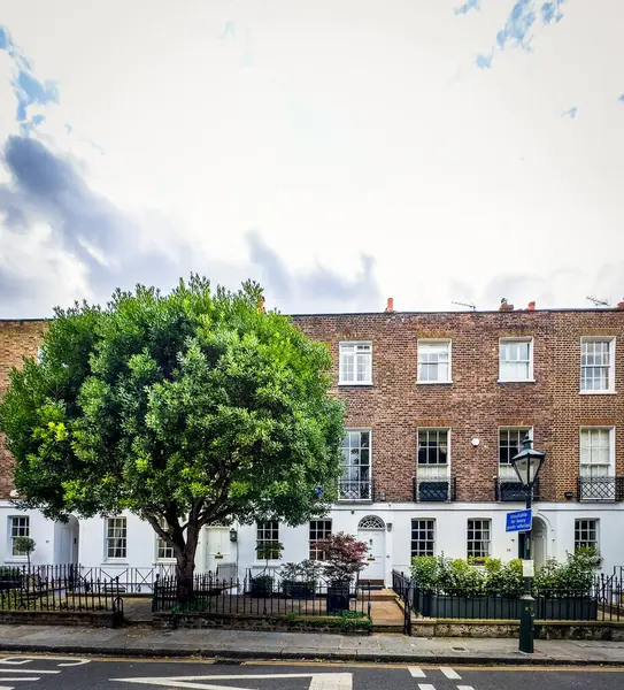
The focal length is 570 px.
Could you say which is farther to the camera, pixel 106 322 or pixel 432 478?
pixel 432 478

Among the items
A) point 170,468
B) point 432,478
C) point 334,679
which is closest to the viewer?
point 334,679

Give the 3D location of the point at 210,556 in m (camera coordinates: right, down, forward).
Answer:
(-3.87, 8.08, 21.72)

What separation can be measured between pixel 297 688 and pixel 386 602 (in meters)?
9.00

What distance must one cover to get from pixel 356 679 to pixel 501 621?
16.0ft

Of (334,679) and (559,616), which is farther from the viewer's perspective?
(559,616)

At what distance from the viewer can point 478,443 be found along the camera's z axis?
21.6 meters

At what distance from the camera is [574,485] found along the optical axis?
21.1 m

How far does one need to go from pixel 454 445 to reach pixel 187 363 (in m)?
12.5

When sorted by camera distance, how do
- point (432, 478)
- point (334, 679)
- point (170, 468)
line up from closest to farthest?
point (334, 679), point (170, 468), point (432, 478)

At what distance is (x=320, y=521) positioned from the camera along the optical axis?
21609mm

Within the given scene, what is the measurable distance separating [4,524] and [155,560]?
647 centimetres

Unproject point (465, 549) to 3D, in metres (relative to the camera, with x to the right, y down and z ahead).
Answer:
(5.70, 7.55, 20.98)

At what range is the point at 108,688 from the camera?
33.9 ft

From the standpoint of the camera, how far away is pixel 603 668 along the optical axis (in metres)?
12.0

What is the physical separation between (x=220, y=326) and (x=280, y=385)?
2.09 metres

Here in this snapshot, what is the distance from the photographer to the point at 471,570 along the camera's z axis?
48.8 ft

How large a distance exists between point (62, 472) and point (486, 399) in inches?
595

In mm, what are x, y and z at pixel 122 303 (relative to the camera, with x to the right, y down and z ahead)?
(-4954, -1096, 14812)

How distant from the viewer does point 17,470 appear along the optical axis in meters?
14.4

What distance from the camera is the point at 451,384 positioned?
21.9 meters

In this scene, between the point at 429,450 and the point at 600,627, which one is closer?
the point at 600,627

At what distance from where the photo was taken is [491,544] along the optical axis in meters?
21.0
